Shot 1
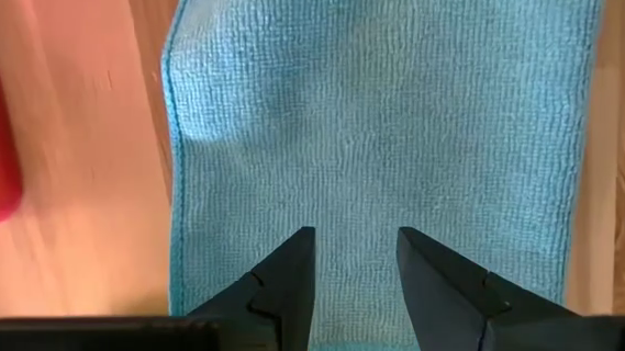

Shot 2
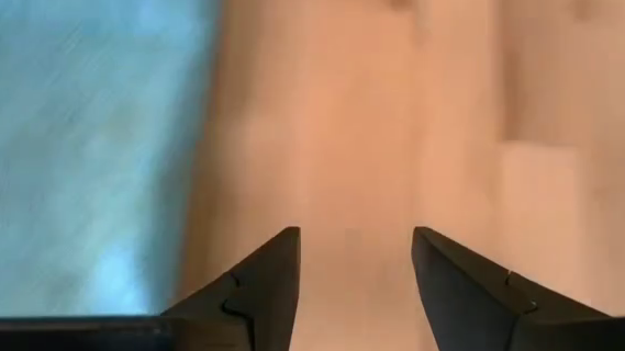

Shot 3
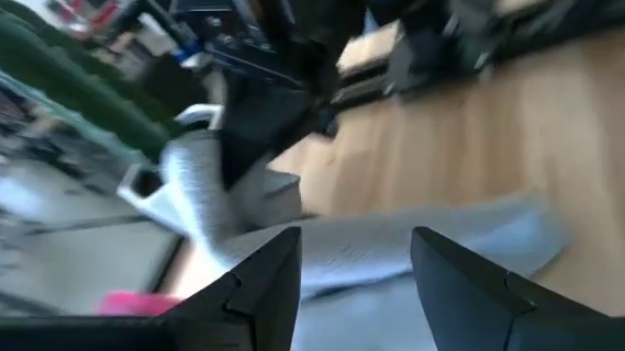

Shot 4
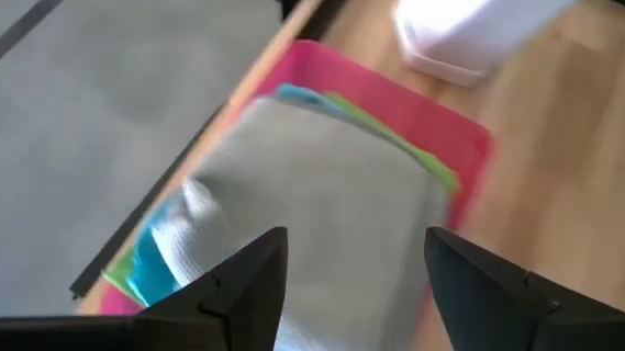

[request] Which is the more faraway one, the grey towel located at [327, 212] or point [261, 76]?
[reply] Point [261, 76]
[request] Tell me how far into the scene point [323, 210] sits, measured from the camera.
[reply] 7.8 inches
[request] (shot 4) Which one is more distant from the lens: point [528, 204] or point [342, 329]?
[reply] Point [528, 204]
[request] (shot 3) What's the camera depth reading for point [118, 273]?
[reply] 99.8 inches
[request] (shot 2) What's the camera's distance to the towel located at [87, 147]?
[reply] 5.0 inches
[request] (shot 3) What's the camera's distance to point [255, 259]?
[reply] 3.2 inches
